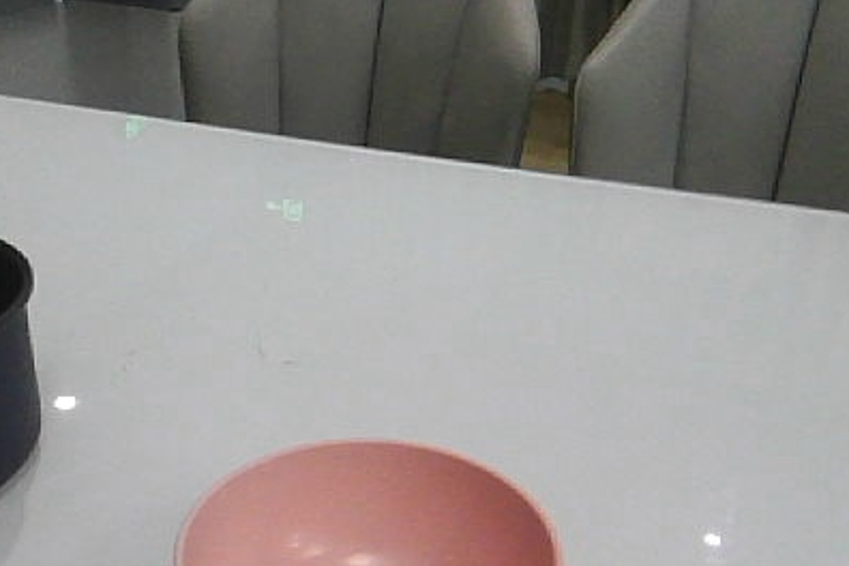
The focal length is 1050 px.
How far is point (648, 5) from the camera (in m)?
1.196
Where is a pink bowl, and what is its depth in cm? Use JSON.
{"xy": [380, 517], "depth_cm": 42.3}
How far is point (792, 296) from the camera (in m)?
0.697
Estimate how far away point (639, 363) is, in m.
0.609
